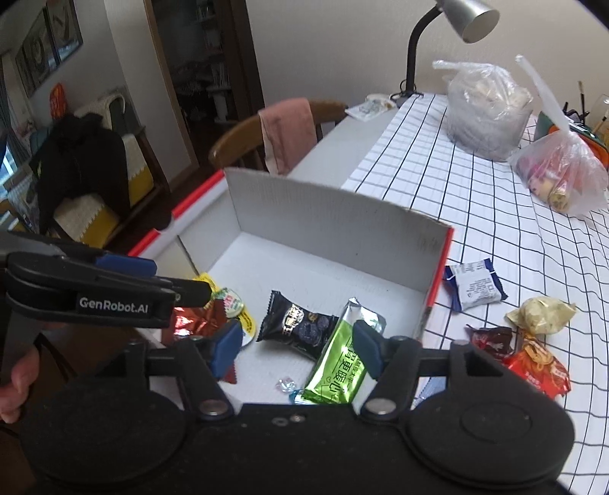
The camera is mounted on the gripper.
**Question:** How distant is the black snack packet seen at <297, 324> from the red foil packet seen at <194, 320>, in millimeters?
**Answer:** Around 100 millimeters.

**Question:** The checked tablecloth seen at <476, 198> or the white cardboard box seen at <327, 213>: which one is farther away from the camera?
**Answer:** The checked tablecloth.

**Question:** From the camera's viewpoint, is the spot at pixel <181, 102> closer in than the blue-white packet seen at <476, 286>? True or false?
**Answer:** False.

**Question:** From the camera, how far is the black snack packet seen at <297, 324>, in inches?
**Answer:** Around 10.6 inches.

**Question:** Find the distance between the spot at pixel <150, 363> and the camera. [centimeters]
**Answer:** Around 7.8 centimeters.

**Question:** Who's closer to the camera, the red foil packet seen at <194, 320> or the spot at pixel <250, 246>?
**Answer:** The red foil packet seen at <194, 320>.

